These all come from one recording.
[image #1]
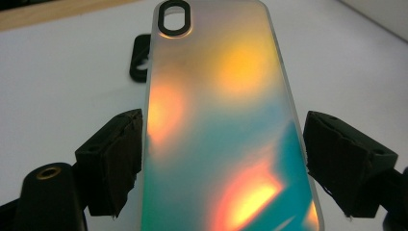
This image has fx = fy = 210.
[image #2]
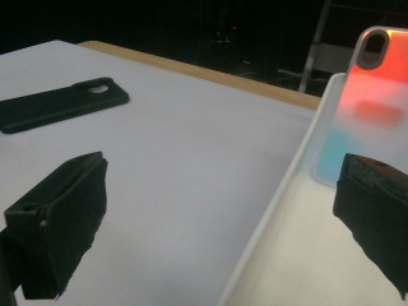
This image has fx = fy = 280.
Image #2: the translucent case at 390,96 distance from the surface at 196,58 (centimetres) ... 148.4
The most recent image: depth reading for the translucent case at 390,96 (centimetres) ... 24.8
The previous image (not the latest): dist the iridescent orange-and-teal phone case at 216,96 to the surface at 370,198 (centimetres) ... 6.3
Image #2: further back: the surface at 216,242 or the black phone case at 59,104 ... black phone case at 59,104
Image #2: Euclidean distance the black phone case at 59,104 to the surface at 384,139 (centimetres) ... 37.5
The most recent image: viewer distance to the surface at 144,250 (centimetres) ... 21.0
